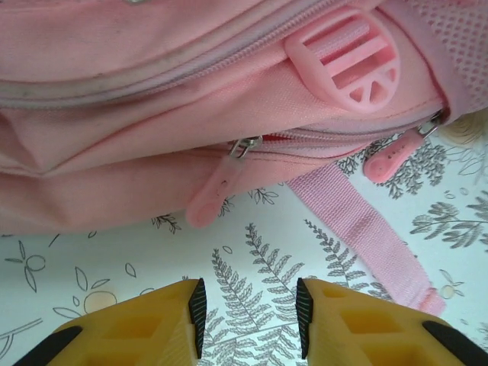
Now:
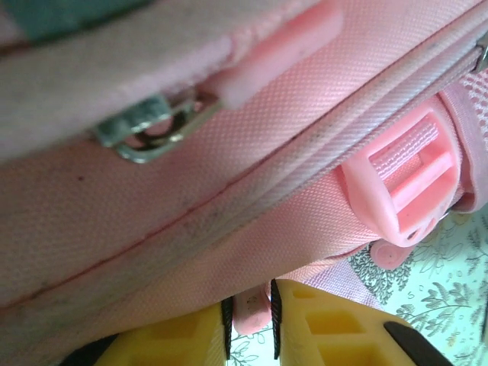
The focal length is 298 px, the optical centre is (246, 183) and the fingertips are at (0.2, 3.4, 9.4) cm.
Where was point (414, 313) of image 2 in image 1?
[459, 216]
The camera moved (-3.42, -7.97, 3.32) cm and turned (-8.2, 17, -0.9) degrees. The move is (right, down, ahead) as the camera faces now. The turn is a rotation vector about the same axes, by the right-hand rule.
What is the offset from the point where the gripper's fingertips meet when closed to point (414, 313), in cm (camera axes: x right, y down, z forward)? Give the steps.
Match in image 1: (459, 216)
Lens distortion: small
Without the rotation = (459, 216) rotated by (8.2, -17, 0.9) degrees = (345, 174)
Parallax in y = 174 - 313 = -139 px
Pixels from centre = 174 - 183 = -9 px
Depth = (focal length * move down - pixels from centre * move ahead) / parallax = (298 * (-7.97) - (-9) * 3.32) / (-139) = (-2375.06 - (-29.88)) / (-139) = -2345.18 / (-139) = 16.9 cm
Right of the camera = (x - centre x) * depth / focal length = (414 - 246) * 16.9 / 298 = 9.5 cm
Down from the camera = (y - centre y) * depth / focal length = (313 - 183) * 16.9 / 298 = 7.4 cm
From the fingertips = (right, down, depth) - fingertips = (9.5, 7.4, 16.9) - (0.2, 3.4, 9.4) = (9.3, 4.0, 7.5) cm
Would closing now pinch that exact spot? no
